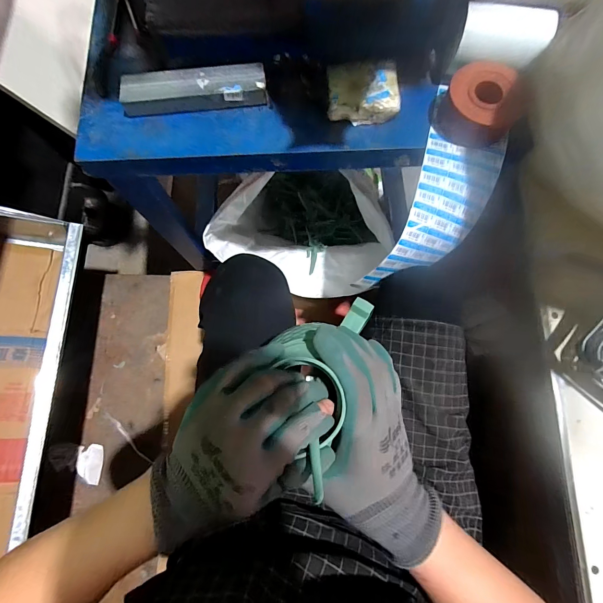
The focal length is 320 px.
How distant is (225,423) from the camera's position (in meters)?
0.23

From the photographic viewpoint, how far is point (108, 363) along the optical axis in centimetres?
91.3

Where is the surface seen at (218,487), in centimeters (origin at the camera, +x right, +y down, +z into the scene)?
(-5.8, 12.9, 22.5)

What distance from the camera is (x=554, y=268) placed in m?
0.50

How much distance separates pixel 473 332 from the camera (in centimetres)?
98.5

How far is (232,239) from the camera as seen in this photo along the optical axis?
2.731 feet

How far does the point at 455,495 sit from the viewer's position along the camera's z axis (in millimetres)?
410

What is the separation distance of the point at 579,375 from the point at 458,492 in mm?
237

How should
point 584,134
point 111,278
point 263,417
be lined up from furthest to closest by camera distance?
point 111,278
point 584,134
point 263,417

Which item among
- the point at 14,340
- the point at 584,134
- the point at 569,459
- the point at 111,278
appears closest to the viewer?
the point at 584,134

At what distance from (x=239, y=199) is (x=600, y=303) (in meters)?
0.69

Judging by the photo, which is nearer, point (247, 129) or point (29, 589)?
point (29, 589)

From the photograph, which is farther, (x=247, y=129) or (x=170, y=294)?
(x=170, y=294)

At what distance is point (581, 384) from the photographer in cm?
44.9

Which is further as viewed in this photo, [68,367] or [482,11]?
[68,367]

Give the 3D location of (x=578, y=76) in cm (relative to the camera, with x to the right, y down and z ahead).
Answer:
(31.1, -25.2, 36.2)

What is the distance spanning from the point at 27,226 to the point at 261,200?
0.65 metres

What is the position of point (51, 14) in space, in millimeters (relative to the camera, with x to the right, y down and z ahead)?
(-673, -773, 870)

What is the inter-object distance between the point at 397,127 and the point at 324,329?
0.34 meters

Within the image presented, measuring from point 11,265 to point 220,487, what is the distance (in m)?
0.88

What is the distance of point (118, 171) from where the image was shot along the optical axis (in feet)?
1.64

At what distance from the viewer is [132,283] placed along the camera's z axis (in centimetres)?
95.6

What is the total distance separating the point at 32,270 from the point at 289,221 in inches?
26.64
